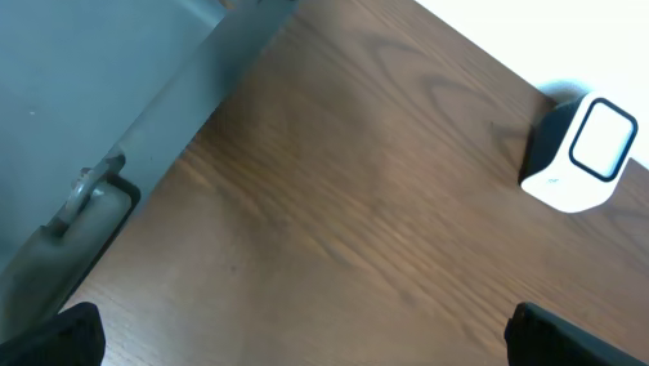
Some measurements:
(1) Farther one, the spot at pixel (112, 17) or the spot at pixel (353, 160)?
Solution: The spot at pixel (353, 160) lies farther out.
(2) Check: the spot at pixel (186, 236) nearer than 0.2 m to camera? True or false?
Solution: False
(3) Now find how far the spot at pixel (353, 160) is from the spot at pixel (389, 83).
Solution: About 0.113 m.
